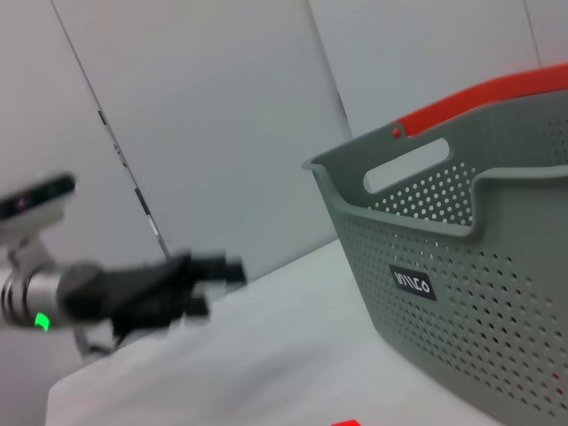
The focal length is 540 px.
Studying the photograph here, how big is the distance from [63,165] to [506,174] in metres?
0.701

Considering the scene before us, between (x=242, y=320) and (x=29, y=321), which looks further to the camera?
(x=242, y=320)

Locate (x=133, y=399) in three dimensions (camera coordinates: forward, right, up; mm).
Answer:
(663, -191, -227)

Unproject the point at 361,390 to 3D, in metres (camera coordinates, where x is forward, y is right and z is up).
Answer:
(0.497, 0.066, -0.162)

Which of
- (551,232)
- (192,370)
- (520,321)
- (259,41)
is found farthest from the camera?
(259,41)

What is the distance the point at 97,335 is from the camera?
845mm

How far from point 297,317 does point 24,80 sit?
51.0 cm

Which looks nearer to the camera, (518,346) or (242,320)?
(518,346)

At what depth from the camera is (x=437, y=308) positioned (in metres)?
0.394

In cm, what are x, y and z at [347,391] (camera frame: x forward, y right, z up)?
(50.4, 5.4, -16.6)

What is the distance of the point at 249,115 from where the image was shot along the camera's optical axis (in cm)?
88.0

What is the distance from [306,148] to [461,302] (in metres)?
0.591

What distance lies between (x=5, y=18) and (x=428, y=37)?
1.894 ft

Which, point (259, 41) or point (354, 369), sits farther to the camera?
point (259, 41)

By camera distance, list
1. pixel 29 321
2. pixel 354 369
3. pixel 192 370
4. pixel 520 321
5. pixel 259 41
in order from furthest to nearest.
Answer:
pixel 259 41
pixel 192 370
pixel 354 369
pixel 29 321
pixel 520 321

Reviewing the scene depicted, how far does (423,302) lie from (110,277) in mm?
268

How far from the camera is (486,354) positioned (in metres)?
0.361

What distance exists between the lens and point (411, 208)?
0.606 metres

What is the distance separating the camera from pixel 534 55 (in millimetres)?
574

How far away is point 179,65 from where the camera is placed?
2.736 feet

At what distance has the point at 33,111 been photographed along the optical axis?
2.558 feet

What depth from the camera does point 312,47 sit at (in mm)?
900

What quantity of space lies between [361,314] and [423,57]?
0.348m
